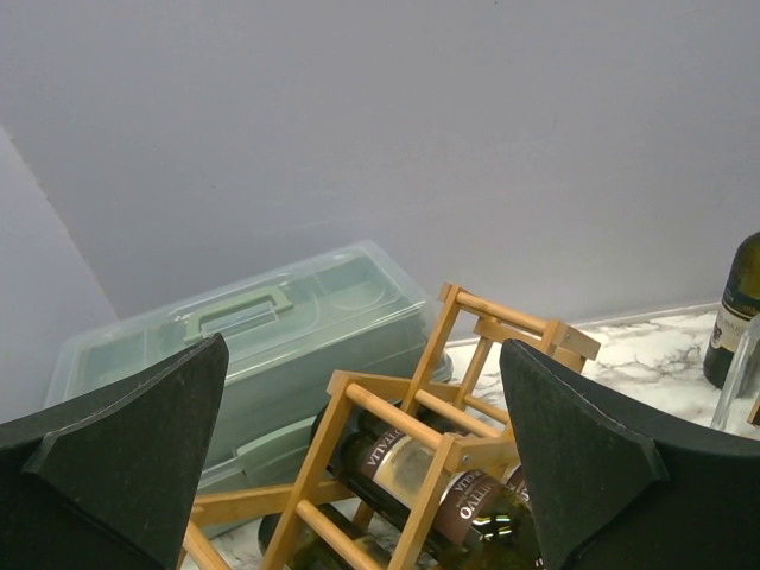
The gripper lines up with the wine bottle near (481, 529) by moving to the right.
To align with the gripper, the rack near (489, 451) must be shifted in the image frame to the left.
